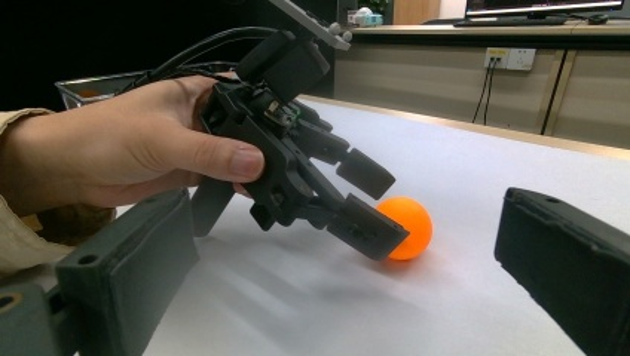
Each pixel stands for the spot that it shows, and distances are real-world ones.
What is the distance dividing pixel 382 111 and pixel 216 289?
18.64 inches

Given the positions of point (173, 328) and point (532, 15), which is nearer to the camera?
point (173, 328)

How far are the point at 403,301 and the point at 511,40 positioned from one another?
1445mm

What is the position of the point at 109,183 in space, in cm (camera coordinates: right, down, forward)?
(-11.6, 0.2, 18.2)

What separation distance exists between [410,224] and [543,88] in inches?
55.59

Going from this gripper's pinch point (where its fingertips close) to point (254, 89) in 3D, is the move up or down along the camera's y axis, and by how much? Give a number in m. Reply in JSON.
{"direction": "up", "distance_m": 0.057}

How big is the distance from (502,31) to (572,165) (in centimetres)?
119.6

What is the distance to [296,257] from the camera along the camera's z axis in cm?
21.8

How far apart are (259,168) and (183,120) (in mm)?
53

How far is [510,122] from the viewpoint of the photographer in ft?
4.535

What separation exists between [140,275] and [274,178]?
0.101m

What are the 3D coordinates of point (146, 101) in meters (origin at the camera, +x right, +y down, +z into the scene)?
(-0.089, -0.041, 0.170)

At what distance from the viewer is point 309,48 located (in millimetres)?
174

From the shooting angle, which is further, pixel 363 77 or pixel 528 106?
pixel 363 77

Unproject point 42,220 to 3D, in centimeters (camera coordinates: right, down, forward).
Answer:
(-17.9, 2.7, 21.1)

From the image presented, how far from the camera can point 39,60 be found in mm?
635

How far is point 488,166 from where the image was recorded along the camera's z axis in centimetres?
32.4

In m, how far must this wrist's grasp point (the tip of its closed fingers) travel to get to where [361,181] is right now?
0.135

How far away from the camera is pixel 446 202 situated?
0.270 m

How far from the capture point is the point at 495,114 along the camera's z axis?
1413 mm

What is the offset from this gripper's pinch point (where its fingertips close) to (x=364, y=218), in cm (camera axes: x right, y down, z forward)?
(1.7, 1.2, 5.5)

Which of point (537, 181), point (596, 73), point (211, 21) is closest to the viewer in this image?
point (537, 181)

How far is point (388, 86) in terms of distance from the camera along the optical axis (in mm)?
1731

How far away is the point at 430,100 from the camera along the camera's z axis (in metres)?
1.593

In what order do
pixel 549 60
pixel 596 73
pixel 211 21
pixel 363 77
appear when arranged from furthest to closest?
pixel 363 77, pixel 549 60, pixel 596 73, pixel 211 21

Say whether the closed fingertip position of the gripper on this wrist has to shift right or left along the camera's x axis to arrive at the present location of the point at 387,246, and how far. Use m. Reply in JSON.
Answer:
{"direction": "right", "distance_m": 0.030}

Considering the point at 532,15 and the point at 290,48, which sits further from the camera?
the point at 532,15
